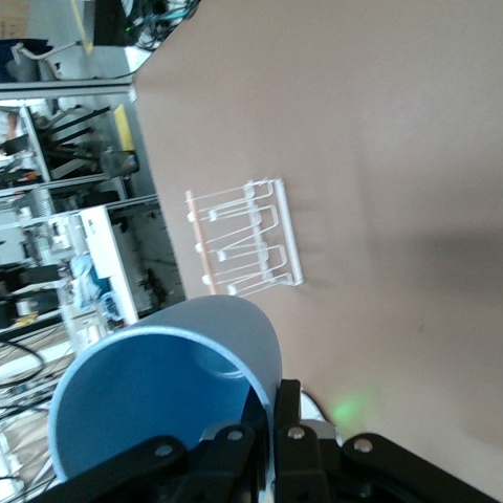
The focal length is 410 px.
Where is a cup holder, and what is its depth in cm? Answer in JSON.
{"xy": [242, 236], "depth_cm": 106.8}
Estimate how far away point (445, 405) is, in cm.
67.9
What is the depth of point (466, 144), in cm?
51.6
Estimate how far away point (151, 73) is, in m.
1.258
